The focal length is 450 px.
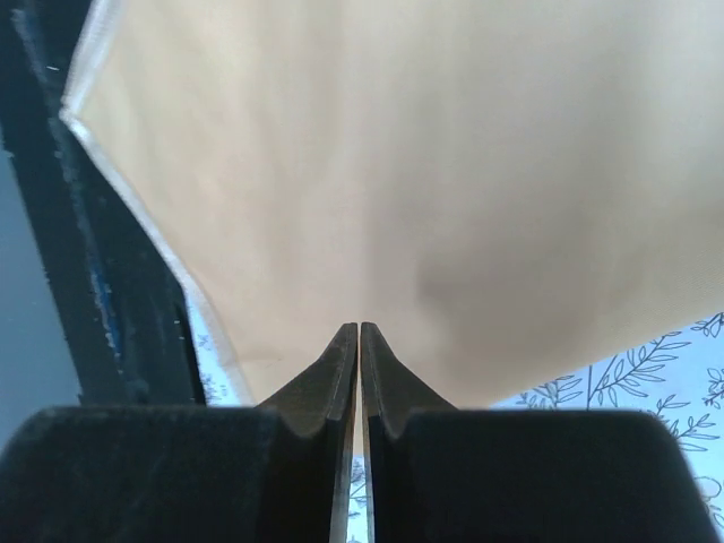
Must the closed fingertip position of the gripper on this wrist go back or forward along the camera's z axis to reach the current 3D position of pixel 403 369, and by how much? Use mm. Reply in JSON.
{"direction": "back", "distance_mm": 48}

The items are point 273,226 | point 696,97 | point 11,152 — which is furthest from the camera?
point 11,152

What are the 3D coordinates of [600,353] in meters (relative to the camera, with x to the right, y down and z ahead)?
(0.086, 0.028, 0.161)

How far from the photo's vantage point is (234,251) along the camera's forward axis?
22.3 cm

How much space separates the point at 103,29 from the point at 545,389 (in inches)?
10.22

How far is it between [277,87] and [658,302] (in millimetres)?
163

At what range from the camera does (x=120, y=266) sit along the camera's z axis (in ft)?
0.885

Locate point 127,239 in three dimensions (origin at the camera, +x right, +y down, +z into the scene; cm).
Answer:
(-13.8, -2.2, 25.9)

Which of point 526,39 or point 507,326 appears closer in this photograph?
point 526,39

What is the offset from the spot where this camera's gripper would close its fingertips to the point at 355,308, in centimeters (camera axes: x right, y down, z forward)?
(-0.2, -0.5, 5.3)

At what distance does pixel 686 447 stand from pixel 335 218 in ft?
0.518

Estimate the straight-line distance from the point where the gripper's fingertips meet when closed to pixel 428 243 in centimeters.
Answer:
5.0

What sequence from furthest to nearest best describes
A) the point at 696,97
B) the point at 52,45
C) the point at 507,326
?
the point at 52,45
the point at 507,326
the point at 696,97

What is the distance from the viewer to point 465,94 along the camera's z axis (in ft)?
0.497

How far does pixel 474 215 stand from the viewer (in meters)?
0.164

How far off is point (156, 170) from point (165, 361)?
0.411 ft

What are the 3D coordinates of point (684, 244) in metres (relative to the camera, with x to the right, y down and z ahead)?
(0.101, -0.010, 0.138)

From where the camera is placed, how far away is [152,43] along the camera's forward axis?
202mm

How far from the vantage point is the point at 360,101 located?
0.169m

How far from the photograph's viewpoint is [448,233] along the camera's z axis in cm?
17.1

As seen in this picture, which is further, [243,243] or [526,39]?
[243,243]

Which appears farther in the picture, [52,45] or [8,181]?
[8,181]

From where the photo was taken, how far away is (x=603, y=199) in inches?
5.65

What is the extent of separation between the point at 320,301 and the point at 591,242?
4.58 inches

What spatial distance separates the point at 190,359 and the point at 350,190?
16.0 cm

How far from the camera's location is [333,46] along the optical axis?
0.546ft

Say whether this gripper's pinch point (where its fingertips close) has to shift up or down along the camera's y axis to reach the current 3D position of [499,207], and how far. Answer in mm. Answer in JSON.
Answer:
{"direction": "up", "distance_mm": 44}
